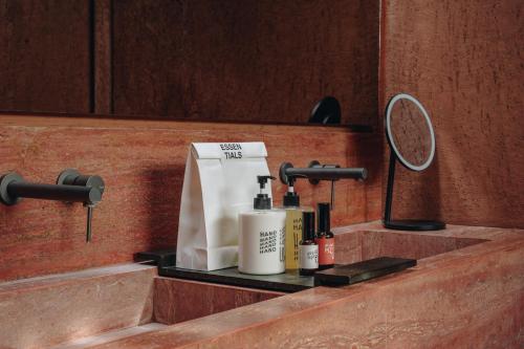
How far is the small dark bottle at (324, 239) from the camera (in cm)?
200.1
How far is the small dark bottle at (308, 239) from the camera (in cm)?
197.7
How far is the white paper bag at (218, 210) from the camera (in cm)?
203.8
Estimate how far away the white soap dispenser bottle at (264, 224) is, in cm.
197.4
